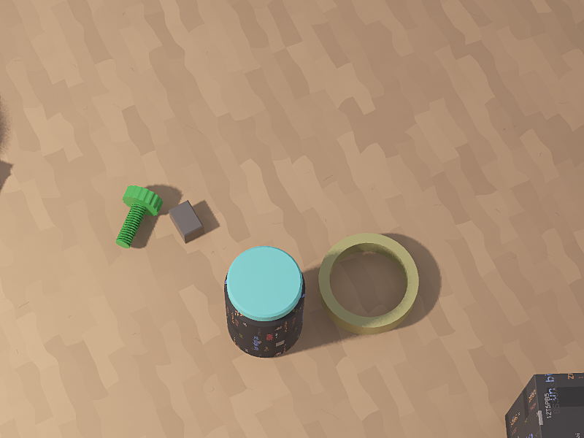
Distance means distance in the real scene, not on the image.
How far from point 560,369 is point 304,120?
36.0cm

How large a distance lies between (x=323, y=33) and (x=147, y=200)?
273mm

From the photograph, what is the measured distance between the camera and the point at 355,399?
126.6 cm

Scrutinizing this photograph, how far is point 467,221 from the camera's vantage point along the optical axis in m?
1.336

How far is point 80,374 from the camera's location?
1271mm

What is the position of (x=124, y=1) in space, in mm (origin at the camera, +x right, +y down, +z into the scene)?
(-179, -232, 1424)

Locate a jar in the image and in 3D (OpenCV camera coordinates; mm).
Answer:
(264,301), at (-24, 73, 1169)

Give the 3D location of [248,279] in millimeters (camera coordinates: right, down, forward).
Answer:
(-38, 54, 1176)

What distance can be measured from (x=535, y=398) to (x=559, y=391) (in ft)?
0.068

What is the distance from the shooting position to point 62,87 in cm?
138.5

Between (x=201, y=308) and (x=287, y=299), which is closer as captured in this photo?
(x=287, y=299)

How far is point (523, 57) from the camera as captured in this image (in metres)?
1.407

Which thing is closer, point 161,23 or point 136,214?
point 136,214

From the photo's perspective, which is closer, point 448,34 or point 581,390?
point 581,390

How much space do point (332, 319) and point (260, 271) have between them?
0.140 meters

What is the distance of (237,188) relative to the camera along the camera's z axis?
134.5 centimetres

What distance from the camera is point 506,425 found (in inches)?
49.47

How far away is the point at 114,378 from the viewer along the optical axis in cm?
127.0
